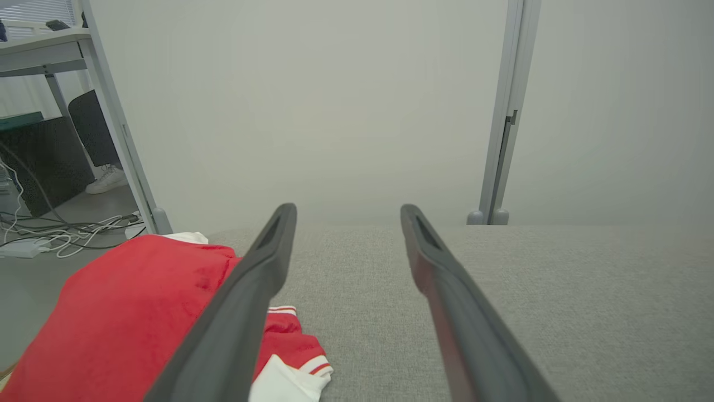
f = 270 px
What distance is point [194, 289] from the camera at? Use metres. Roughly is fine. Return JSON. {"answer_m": 0.26}
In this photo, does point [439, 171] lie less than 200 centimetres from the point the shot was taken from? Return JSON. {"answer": true}
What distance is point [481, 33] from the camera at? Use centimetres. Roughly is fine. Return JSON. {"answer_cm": 57}
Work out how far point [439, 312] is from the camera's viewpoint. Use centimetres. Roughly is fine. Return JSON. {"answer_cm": 7}
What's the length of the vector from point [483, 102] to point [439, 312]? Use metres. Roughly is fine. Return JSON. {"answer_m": 0.66}
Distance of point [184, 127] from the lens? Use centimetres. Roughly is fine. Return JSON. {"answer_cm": 73}
